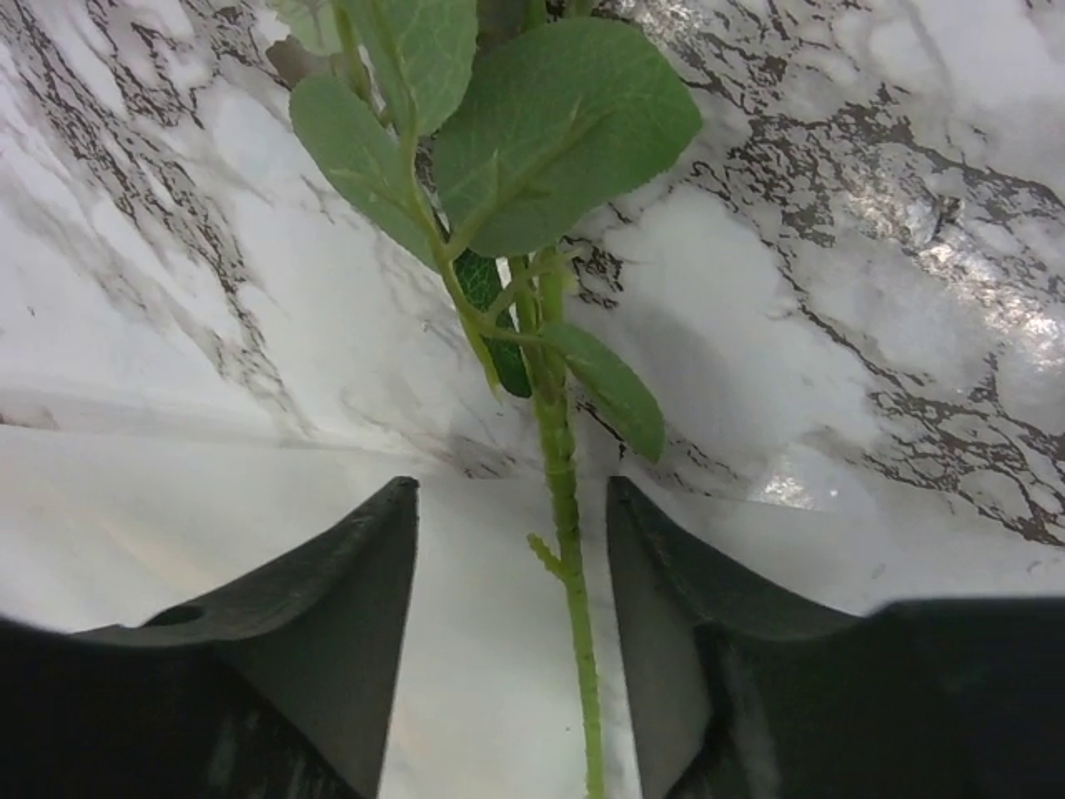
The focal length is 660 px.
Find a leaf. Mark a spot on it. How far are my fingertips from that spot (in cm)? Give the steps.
Where the fingertips would meet: at (510, 489), depth ≈ 14.9 cm
Leaf: at (574, 112), depth ≈ 9.0 cm
Forward = object depth − fingertip depth = 9.0 − 14.9 = -5.9 cm
Right of the fingertips ≈ 1.1 cm
Down from the fingertips ≈ -6.0 cm
Straight-line distance = √(forward² + right² + down²) = √((-5.9)² + 1.1² + (-6.0)²) = 8.5 cm
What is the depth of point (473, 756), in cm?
20.8
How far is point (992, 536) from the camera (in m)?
0.134
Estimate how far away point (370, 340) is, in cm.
15.4
